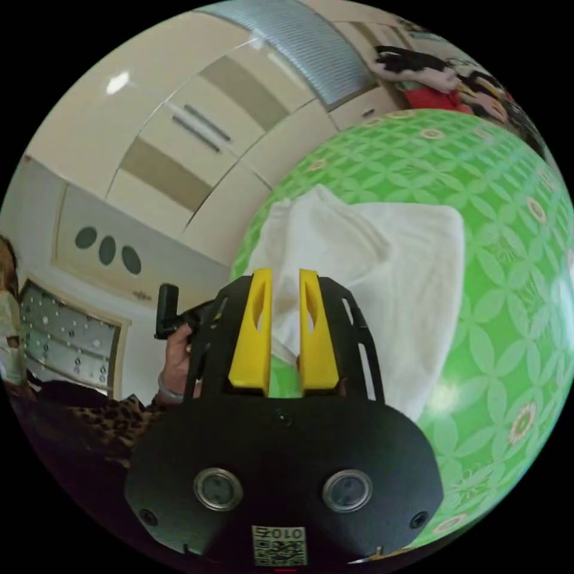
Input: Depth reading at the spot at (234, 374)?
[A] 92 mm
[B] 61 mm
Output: [B]
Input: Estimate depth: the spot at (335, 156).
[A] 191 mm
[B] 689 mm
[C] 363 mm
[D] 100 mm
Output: [C]
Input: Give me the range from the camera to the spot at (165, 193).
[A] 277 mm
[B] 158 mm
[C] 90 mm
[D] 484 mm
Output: [D]
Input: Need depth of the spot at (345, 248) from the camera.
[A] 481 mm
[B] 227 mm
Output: [B]
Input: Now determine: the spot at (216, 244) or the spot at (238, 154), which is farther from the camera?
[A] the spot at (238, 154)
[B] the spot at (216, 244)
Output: [B]
